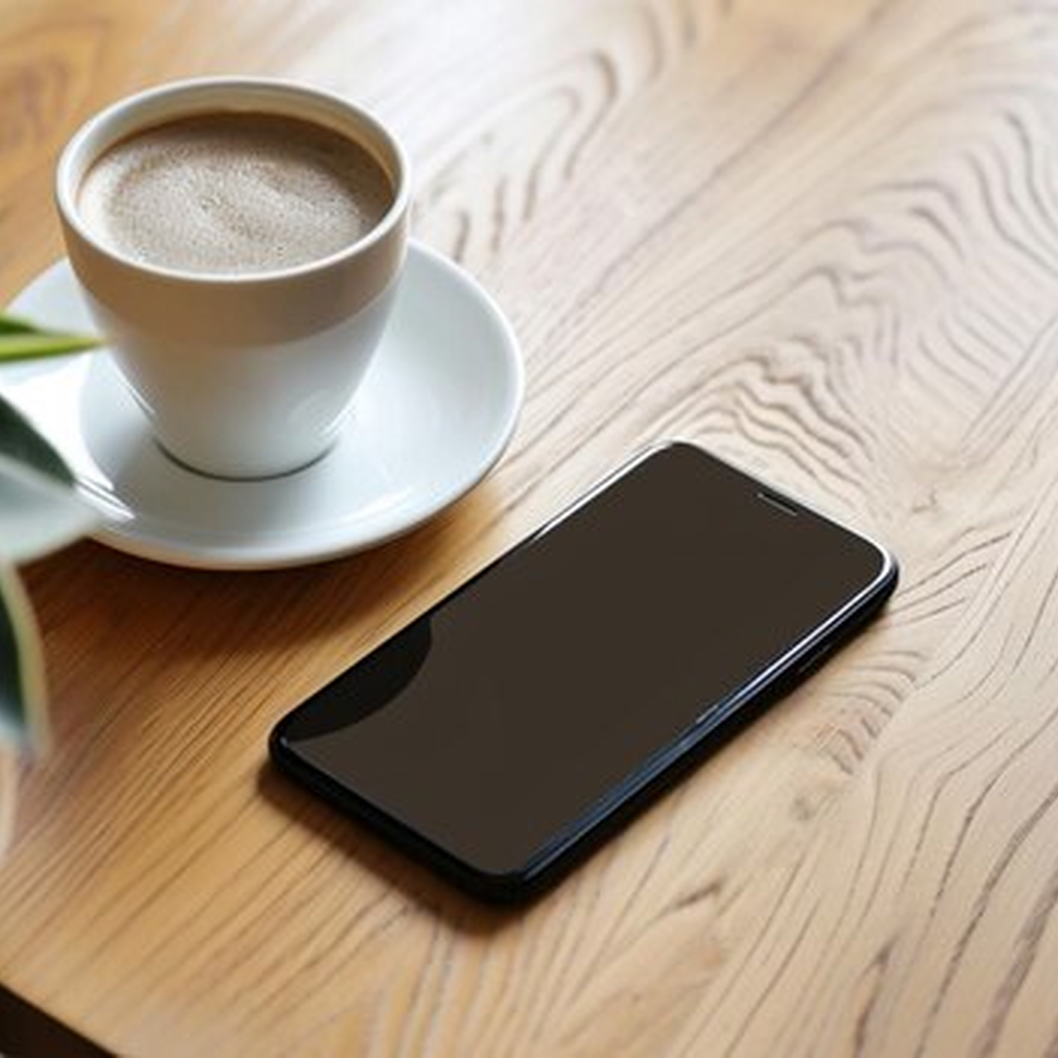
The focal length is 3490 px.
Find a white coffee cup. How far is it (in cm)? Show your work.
Location: (239, 327)
Edges: (203, 79), (269, 474)
Apparent size = √((269 − 203)² + (474 − 79)²) = 400 px
Physical size ≈ 9.6 cm
Distance from the camera = focal length × physical size / apparent size = 3490 × 9.6 / 400 = 83.8 cm
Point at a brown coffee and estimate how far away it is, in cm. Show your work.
Location: (233, 194)
Edges: (79, 200), (393, 191)
Apparent size = √((393 − 79)² + (200 − 191)²) = 314 px
Physical size ≈ 7.8 cm
Distance from the camera = focal length × physical size / apparent size = 3490 × 7.8 / 314 = 86.7 cm
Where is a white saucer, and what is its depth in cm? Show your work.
Location: (318, 504)
Edges: (64, 456), (516, 408)
Apparent size = √((516 − 64)² + (456 − 408)²) = 455 px
Physical size ≈ 11.5 cm
Distance from the camera = focal length × physical size / apparent size = 3490 × 11.5 / 455 = 88.2 cm
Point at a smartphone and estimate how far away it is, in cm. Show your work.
Location: (583, 667)
Edges: (342, 806), (836, 522)
Apparent size = √((836 − 342)² + (806 − 522)²) = 570 px
Physical size ≈ 13.4 cm
Distance from the camera = focal length × physical size / apparent size = 3490 × 13.4 / 570 = 82.0 cm
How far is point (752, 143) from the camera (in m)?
0.995
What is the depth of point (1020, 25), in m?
1.051
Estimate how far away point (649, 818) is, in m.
0.796
